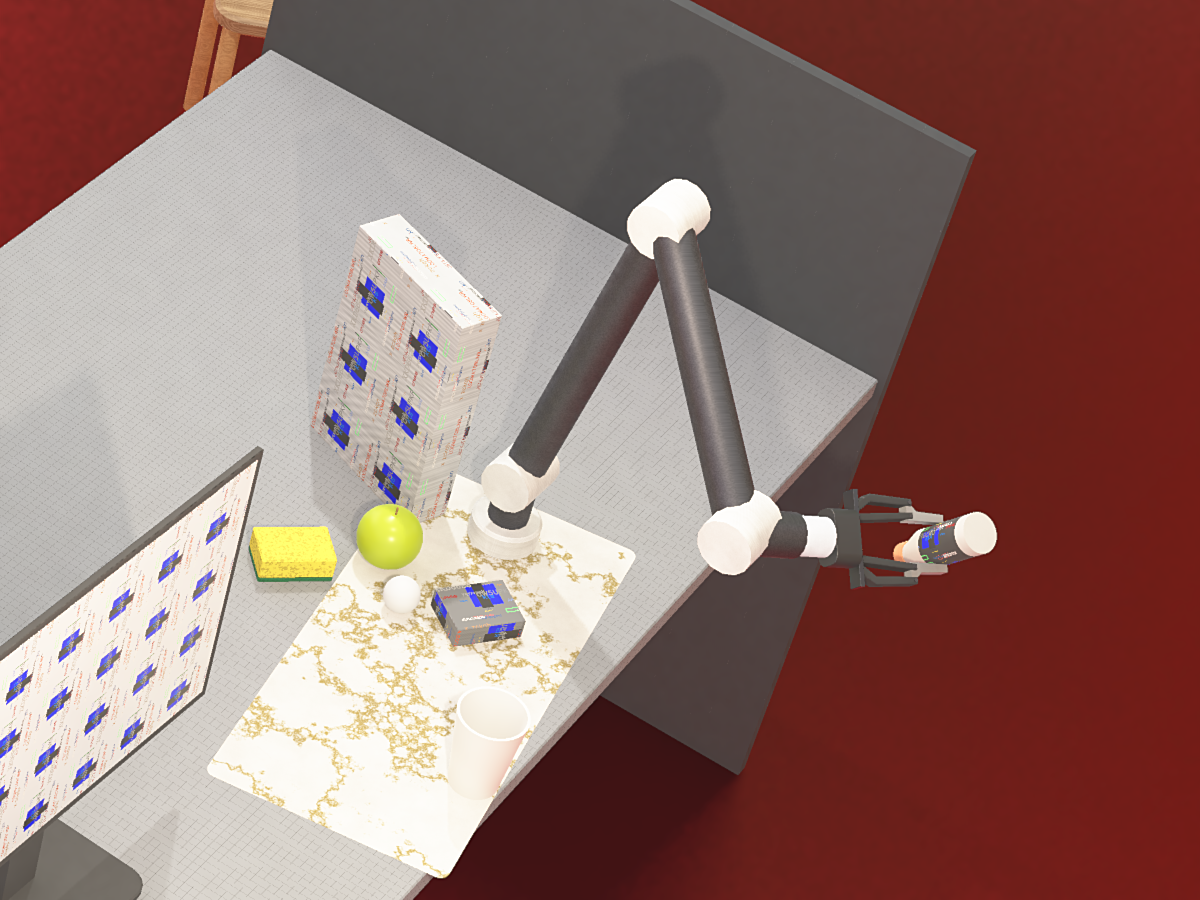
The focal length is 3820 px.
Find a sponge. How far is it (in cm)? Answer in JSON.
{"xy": [292, 554], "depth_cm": 432.2}
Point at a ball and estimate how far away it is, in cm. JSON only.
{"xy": [401, 594], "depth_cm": 431.3}
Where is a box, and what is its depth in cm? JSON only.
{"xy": [404, 368], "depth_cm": 436.7}
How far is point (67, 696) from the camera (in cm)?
369.5
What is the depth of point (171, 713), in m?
3.968
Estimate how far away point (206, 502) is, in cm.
374.5
